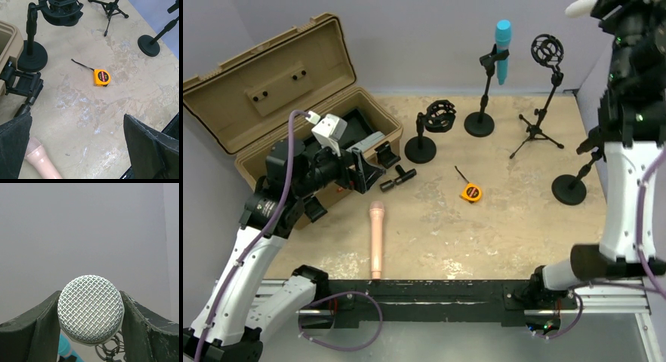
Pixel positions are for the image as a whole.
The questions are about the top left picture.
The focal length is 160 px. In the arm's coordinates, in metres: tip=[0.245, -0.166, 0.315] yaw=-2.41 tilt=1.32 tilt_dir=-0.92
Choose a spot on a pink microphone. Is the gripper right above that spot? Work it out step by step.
Pink microphone: at (40, 160)
Spot straight below the gripper: (45, 151)
Gap right in the picture ≈ -0.013 m
Gap up in the picture ≈ -0.023 m
Picture right, in the arm's axes = (cos(yaw), sin(yaw)) = (cos(-2.41), sin(-2.41)) = (-0.744, -0.668)
Picture up, in the arm's axes = (-sin(yaw), cos(yaw)) = (0.668, -0.744)
Move = gap right × picture right + gap up × picture up = -0.013 × (-0.744, -0.668) + (-0.023) × (0.668, -0.744) = (-0.006, 0.026) m
New position = tip + move = (0.245, -0.166) + (-0.006, 0.026) = (0.239, -0.140) m
Length of the move = √((-0.006)² + 0.026²) = 0.027 m
Lined up (within 0.02 m)? 0.027 ≥ 0.02, so no
